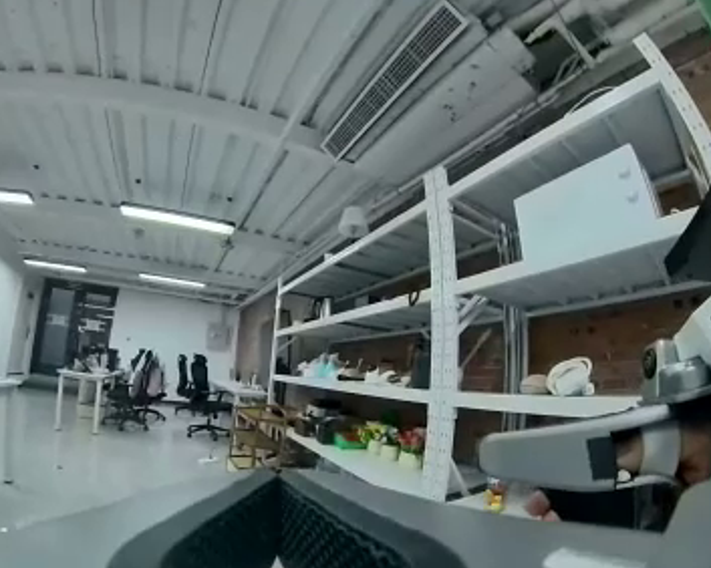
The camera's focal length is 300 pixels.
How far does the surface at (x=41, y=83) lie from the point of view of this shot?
about 1.18 metres
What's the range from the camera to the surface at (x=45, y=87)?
about 1.20 metres
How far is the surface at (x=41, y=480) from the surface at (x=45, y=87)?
about 2.87 metres
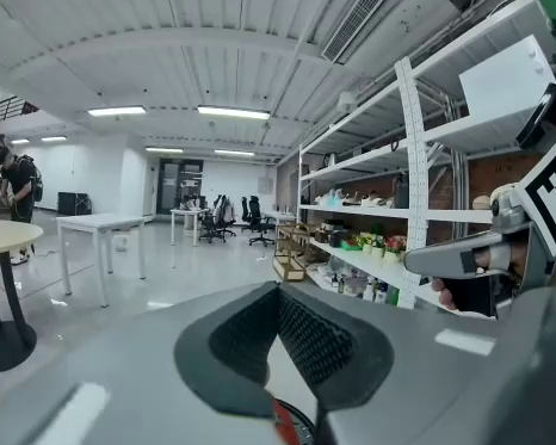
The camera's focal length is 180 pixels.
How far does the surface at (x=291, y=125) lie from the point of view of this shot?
about 3.61 metres
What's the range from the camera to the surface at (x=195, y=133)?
about 4.31 metres
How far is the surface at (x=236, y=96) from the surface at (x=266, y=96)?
about 0.54 metres
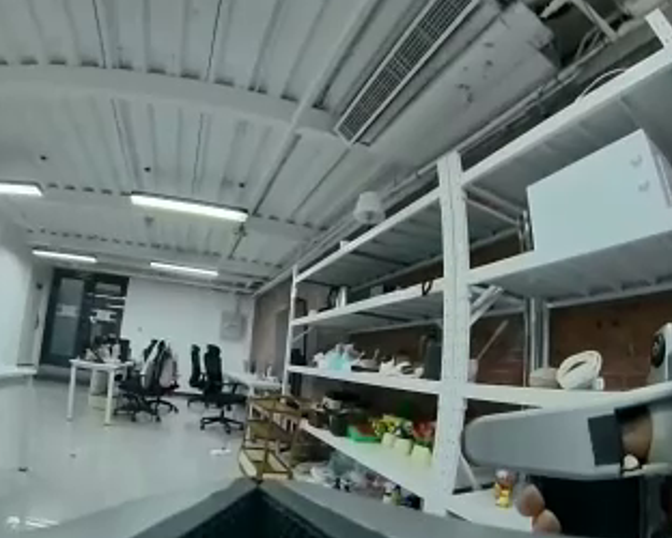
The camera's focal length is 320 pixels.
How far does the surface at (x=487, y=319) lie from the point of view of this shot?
about 1.89 metres
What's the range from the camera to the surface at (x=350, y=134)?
about 2.29 metres
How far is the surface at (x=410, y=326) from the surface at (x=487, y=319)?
about 0.68 metres
